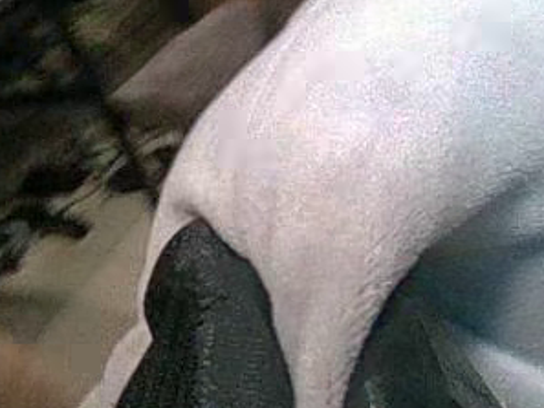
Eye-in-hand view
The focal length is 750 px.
The distance between the lens and the spot at [458, 332] is 0.090 m.
By my estimate, the pillow at pixel [510, 178] is 0.079 m from the camera.
The pillow at pixel [510, 178] and the spot at [394, 264] are 0.019 m apart.
The spot at [488, 249] is at a depth of 0.086 m.
From where the picture was taken, the spot at [343, 229] is about 0.069 m away.
Going straight from the spot at [458, 332] to the spot at [358, 79] covers 0.033 m.
The spot at [488, 249] and the spot at [292, 160] sit about 0.026 m from each other.
